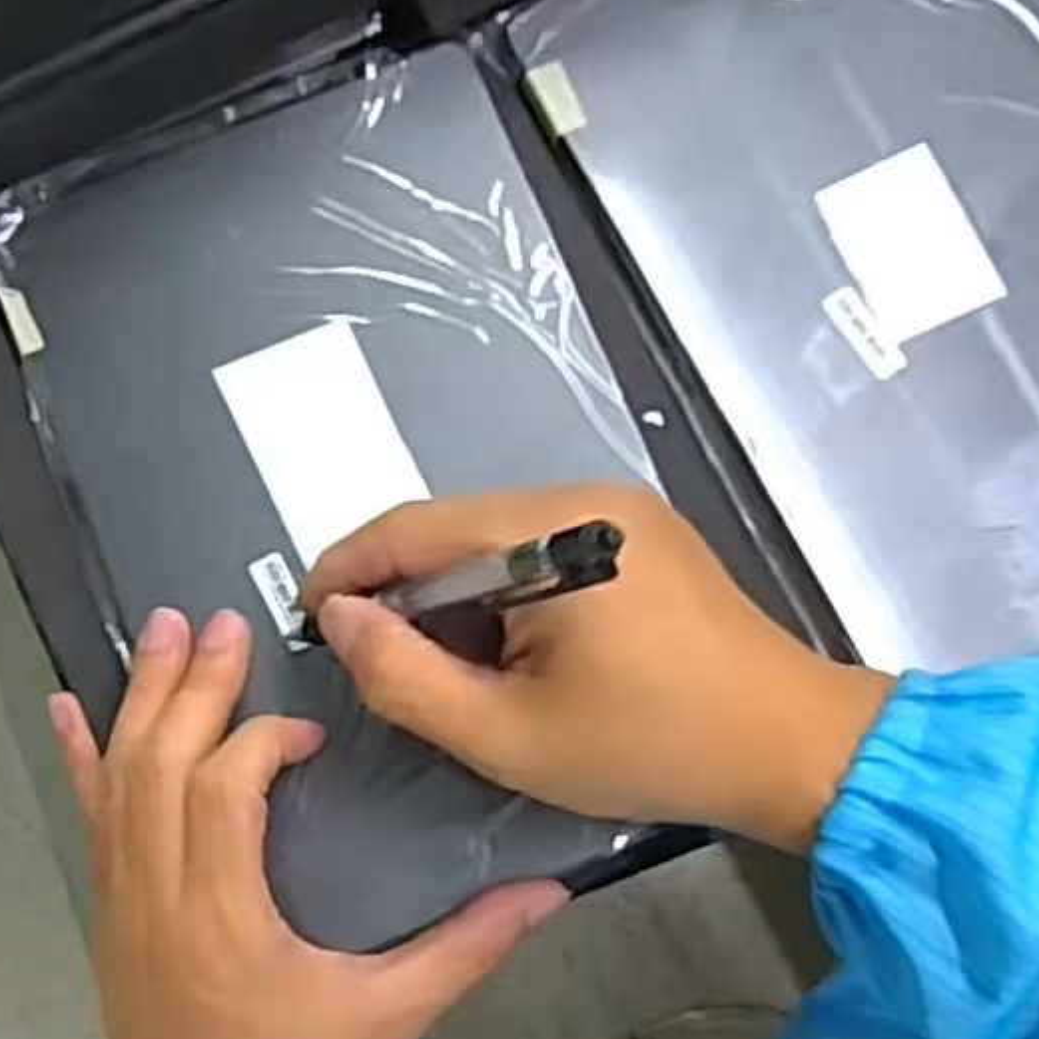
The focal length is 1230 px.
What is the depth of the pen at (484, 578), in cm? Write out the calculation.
Edges: (393, 611), (623, 537)
True size across the line of sight ~ 6.0 cm
Size in the image = sqrt((623 - 393)**2 + (611 - 537)**2) = 242 px
Distance from the camera = focal length * true size / size in the image = 1230 * 6.0 / 242 = 30.5 cm
